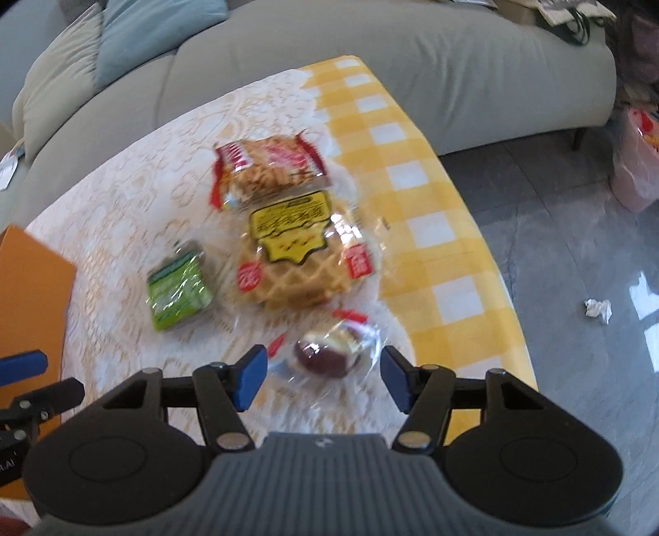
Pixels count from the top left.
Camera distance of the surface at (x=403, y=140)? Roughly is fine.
10in

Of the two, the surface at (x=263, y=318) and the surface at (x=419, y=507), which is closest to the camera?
The surface at (x=419, y=507)

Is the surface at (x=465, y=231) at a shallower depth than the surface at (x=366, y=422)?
No

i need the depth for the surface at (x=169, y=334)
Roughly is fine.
9in

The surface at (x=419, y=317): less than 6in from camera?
No

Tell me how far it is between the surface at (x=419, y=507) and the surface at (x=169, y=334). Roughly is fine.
9in

